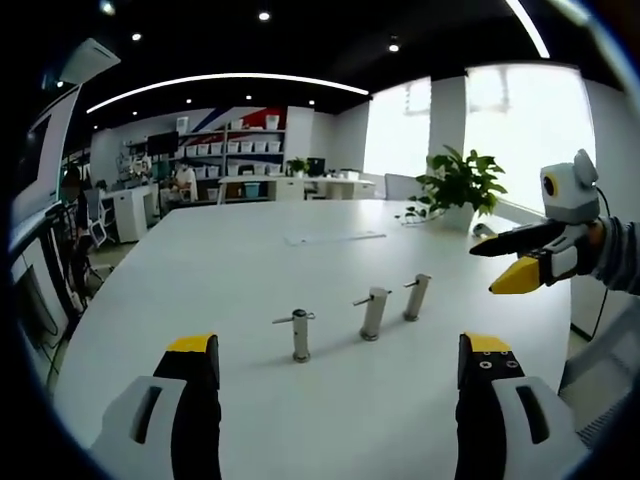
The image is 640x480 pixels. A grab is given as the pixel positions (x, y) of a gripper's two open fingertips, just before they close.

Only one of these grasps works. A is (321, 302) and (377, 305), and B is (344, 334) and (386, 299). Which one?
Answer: B

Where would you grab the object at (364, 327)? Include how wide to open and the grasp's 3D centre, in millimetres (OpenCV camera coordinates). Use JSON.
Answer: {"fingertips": [[352, 307], [392, 324]], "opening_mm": 51, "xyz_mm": [43, 78, 224]}

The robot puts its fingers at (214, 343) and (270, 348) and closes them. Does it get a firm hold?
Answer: No

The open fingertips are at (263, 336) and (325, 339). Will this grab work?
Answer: Yes

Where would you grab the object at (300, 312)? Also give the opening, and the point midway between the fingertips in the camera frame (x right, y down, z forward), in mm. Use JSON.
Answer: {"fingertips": [[263, 339], [325, 335]], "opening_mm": 60, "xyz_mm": [-37, 88, 186]}

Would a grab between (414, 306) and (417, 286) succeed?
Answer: Yes

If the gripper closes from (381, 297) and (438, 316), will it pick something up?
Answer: No

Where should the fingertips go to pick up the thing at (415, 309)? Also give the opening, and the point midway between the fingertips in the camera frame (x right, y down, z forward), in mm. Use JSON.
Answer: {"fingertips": [[399, 296], [432, 298]], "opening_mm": 47, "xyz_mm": [110, 69, 262]}

